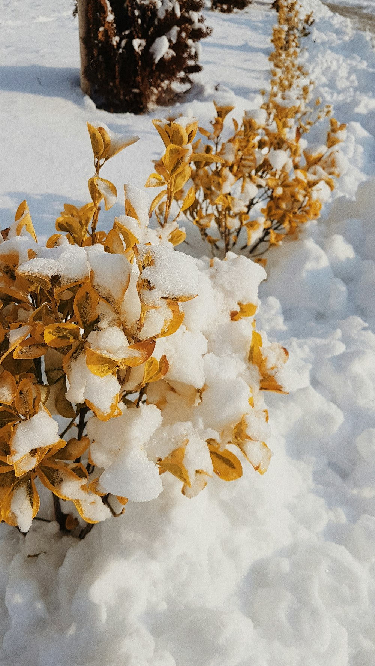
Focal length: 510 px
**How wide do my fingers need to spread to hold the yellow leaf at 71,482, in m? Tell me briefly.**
Close to 0.031 metres.

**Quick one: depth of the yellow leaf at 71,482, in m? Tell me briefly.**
About 0.414 metres from the camera.

